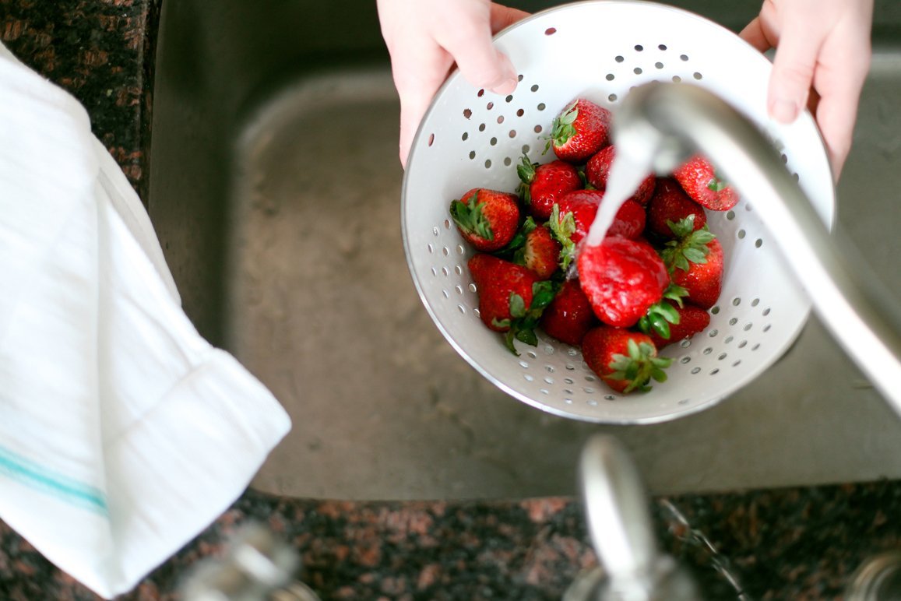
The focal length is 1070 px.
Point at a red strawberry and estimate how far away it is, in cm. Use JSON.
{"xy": [583, 218], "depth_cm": 50.9}
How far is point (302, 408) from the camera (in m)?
0.599
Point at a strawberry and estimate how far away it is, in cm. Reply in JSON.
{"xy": [509, 297], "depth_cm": 50.7}
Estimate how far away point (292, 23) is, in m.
0.626
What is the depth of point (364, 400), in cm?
60.1
